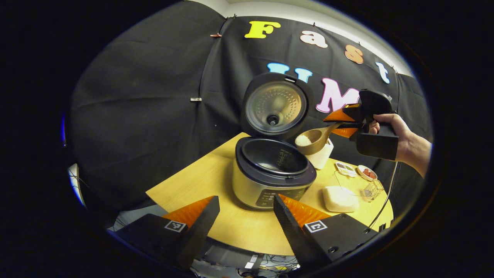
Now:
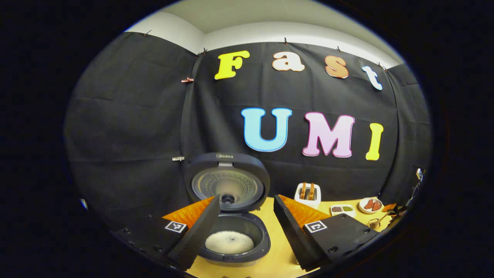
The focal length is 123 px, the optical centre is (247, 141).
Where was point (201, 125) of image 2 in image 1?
[225, 72]
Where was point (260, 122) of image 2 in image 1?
hidden
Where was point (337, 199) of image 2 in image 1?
[340, 159]
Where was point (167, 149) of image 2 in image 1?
[187, 89]
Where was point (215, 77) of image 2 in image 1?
[245, 36]
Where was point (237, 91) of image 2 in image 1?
[265, 49]
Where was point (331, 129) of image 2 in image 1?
[341, 95]
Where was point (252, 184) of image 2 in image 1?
[297, 105]
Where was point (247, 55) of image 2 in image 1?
[278, 25]
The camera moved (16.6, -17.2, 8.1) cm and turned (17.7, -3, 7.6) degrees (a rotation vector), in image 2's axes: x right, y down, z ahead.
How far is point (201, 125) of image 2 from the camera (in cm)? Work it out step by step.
Same point in image 1: (225, 72)
Lens distortion: too large to triangulate
Depth by eye ~ 89.7 cm
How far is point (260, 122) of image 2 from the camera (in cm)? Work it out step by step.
Same point in image 1: hidden, so can't triangulate
Depth by eye ~ 77.7 cm
